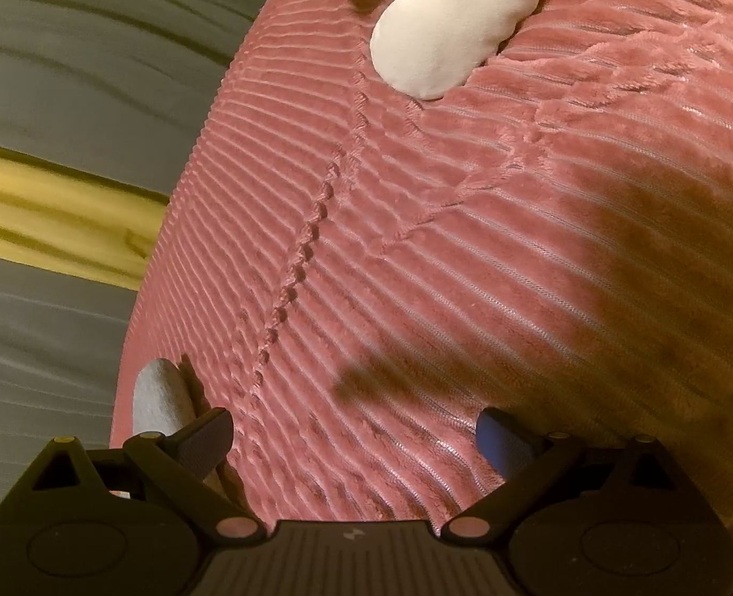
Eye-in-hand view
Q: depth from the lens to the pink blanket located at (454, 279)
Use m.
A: It's 0.167 m away.
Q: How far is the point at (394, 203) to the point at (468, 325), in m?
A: About 0.081 m.
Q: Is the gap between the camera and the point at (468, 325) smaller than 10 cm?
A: No
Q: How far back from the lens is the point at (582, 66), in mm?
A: It's roughly 128 mm from the lens.
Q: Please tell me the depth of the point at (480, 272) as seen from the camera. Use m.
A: It's roughly 0.158 m from the lens.
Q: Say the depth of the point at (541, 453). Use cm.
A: Maybe 8.4 cm.
